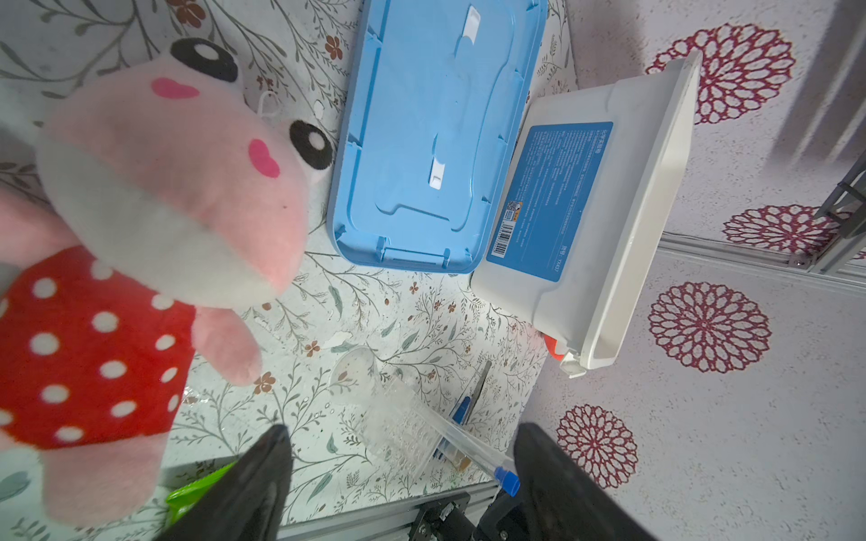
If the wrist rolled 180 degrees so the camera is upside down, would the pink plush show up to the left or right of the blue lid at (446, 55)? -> right
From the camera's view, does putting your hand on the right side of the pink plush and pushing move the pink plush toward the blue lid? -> no
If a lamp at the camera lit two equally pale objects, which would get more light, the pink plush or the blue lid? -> the pink plush
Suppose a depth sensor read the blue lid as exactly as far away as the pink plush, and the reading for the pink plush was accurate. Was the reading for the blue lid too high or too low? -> too low
